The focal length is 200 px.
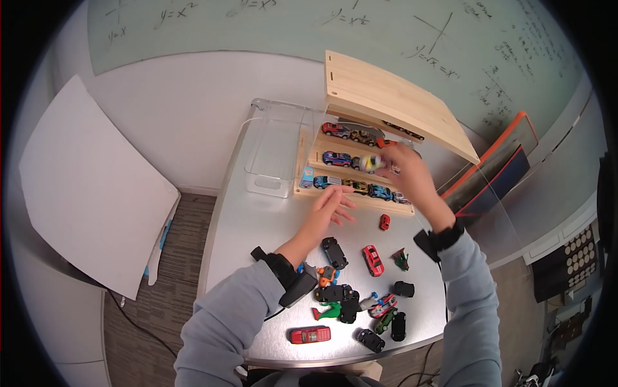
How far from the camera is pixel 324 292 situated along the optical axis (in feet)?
1.071

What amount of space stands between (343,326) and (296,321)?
9.2cm

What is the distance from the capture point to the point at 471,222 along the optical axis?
55.1 cm

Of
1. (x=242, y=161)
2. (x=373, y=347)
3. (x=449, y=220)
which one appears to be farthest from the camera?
(x=242, y=161)

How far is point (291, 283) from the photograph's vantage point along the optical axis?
0.299 m

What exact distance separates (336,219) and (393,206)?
0.191m

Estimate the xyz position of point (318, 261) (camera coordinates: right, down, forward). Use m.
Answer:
(0.014, 0.113, 0.368)

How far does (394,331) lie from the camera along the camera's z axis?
32.2cm

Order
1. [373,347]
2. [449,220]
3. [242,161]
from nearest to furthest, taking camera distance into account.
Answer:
[449,220] < [373,347] < [242,161]

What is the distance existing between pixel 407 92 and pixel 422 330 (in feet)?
1.715

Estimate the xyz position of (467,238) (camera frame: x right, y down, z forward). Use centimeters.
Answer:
(26.3, 6.0, 25.2)

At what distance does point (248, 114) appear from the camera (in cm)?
53.5

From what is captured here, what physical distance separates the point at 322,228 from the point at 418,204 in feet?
0.542

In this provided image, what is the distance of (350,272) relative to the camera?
0.375m

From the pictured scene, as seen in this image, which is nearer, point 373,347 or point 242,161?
point 373,347

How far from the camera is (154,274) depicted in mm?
809

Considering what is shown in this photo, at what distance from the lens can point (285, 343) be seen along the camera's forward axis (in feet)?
0.926

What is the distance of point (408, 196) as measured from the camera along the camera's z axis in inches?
11.62

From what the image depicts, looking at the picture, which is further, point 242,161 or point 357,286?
point 242,161

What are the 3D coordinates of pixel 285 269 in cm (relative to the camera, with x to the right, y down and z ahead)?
(-4.0, 10.5, 29.8)

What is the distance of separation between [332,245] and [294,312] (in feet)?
0.479

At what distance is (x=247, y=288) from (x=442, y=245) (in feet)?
1.068
